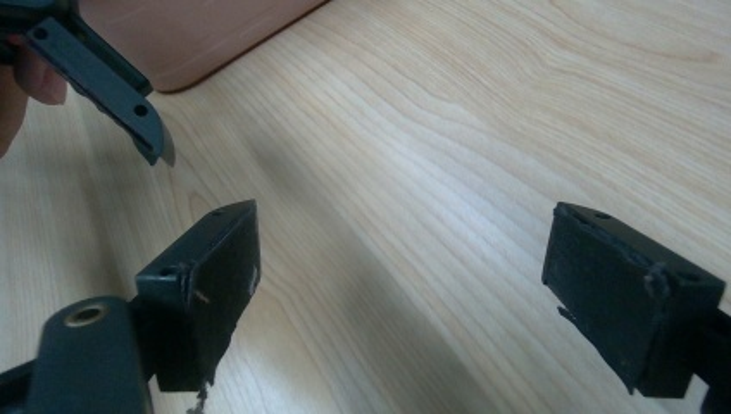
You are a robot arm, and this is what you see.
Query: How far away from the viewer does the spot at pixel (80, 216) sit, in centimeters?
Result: The camera is 20.3 cm from the spot at pixel (80, 216).
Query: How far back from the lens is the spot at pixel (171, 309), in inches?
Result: About 2.4 in.
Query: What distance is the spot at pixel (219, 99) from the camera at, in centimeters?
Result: Somewhere near 22.9 cm.
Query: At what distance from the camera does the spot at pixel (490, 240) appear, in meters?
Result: The spot at pixel (490, 240) sits about 0.144 m away.
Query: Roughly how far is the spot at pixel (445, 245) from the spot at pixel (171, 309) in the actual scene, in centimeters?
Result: About 10.7 cm apart.
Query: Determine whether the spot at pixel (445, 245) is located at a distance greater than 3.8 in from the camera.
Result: Yes
